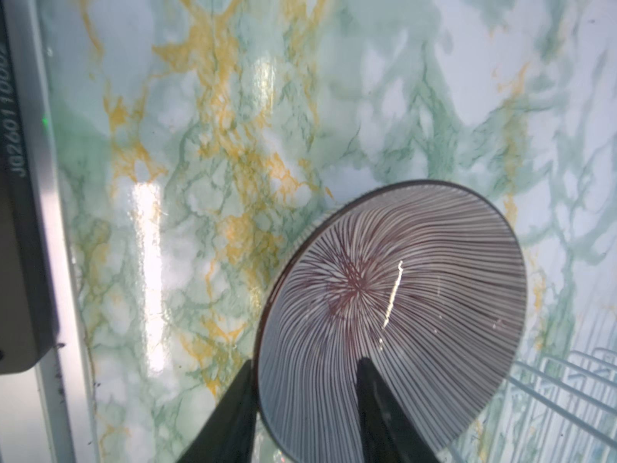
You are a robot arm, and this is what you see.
the surface at (188, 243) observed depth ... 13cm
the striped bowl seen at (397, 313) / the surface at (372, 130) distance ... 9cm
the surface at (484, 367) depth value ... 12cm
spatial distance the surface at (484, 367) to the surface at (350, 188) ... 10cm
